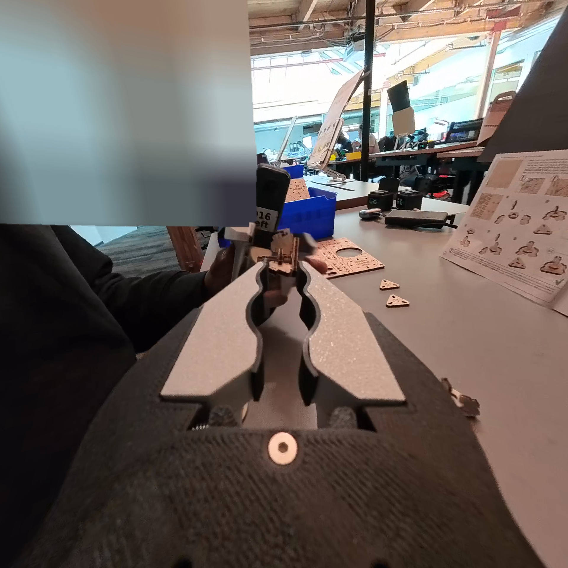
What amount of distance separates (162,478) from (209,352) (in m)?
0.034

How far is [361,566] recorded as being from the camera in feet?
0.120

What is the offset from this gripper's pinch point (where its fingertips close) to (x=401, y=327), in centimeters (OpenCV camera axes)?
(13.8, 6.6, 12.8)

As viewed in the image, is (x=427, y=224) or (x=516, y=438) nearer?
(x=516, y=438)

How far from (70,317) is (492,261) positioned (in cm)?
52.2

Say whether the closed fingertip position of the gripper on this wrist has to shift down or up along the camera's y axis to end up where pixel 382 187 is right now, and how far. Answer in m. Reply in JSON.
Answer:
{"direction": "up", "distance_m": 0.301}

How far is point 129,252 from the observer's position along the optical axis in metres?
3.353

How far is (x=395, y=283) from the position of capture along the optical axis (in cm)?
36.2

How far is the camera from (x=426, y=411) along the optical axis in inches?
2.38

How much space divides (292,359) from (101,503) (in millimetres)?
225

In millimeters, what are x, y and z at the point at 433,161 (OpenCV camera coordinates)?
(1382, -1125, 2198)

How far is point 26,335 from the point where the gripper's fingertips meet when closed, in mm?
218

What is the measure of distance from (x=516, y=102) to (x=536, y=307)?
323mm

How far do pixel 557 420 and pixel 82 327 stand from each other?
1.323 feet

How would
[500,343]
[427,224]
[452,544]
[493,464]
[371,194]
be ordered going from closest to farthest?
[452,544]
[493,464]
[500,343]
[427,224]
[371,194]

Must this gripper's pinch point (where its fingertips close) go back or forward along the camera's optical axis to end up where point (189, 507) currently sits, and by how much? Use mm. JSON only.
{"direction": "back", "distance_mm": 111}

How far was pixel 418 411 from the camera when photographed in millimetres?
61

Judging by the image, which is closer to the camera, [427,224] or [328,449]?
[328,449]

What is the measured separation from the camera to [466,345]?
0.245m

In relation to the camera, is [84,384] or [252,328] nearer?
[252,328]

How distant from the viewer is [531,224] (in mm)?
306

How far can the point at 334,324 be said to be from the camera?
8.7cm

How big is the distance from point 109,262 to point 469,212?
0.586 m

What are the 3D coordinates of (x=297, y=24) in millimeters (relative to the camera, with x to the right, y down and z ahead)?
(255, -4905, 4508)

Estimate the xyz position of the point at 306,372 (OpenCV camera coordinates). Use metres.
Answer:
(0.007, 0.028, 0.074)

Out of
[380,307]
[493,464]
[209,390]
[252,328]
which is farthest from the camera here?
[380,307]

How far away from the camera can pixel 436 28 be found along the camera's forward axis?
4.923 meters
